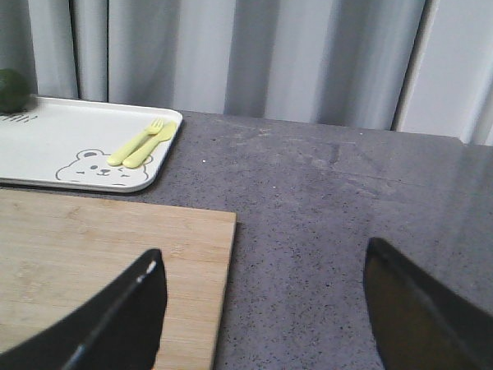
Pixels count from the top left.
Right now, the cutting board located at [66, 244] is 33.8 centimetres from the gripper tips.
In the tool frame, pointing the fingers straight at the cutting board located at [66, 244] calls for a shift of 19.1 centimetres to the left and 14.0 centimetres down.
